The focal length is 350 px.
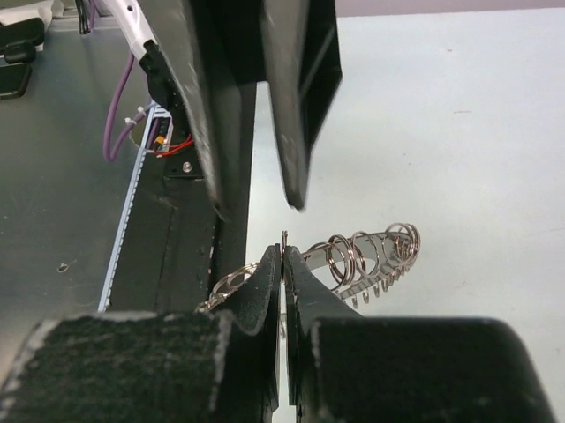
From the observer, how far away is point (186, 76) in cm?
12.2

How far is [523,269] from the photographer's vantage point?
1.310 feet

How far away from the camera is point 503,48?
570mm

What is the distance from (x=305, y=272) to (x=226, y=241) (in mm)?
341

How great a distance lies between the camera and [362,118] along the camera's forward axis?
20.32 inches

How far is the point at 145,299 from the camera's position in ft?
1.327

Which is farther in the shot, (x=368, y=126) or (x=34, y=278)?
(x=368, y=126)

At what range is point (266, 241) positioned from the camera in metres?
0.435

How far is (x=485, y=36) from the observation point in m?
0.586

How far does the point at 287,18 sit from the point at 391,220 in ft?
1.169

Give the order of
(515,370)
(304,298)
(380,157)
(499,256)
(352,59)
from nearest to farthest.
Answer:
(515,370), (304,298), (499,256), (380,157), (352,59)

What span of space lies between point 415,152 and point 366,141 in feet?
0.227

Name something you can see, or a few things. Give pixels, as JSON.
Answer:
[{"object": "keyring", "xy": [361, 251]}]

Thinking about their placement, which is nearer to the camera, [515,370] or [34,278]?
[515,370]

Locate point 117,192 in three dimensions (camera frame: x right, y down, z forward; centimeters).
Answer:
(-23.6, -2.9, 48.0)

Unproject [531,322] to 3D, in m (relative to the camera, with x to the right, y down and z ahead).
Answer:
(0.267, 0.119, 0.373)

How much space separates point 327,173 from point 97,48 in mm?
504

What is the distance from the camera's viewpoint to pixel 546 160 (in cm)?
46.5
